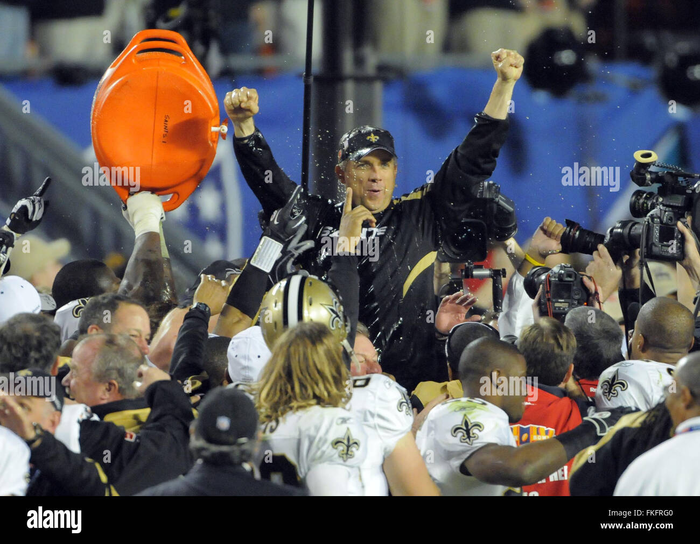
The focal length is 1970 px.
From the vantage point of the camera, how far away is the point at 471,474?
17.1 feet

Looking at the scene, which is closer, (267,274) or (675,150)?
(267,274)

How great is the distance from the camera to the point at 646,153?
26.7 feet

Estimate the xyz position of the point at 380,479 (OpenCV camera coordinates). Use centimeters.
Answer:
(8, 51, 486)

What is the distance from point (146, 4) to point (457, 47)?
2.19 metres

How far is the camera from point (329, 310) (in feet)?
17.6

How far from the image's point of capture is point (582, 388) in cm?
681

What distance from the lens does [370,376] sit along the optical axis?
16.5 ft

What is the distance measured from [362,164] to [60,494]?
10.3ft

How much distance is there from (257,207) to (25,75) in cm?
209

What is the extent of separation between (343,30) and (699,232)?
185 inches

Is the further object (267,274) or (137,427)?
(267,274)

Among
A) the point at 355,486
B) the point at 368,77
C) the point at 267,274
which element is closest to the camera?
the point at 355,486

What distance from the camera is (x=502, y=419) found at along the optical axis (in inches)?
209

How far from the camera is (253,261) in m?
6.74

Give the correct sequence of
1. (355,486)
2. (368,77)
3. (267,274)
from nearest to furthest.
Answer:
(355,486) < (267,274) < (368,77)

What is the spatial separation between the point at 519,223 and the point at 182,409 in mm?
8245

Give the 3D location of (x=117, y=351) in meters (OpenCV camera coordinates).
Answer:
(-0.64, 0.22, 5.41)

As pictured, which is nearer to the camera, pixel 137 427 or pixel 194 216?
pixel 137 427

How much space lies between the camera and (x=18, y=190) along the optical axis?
1395 centimetres

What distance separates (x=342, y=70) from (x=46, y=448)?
8335 mm

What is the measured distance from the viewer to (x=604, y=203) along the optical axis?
44.4ft

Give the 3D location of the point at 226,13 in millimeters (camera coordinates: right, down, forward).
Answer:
(-850, -1786, 13609)
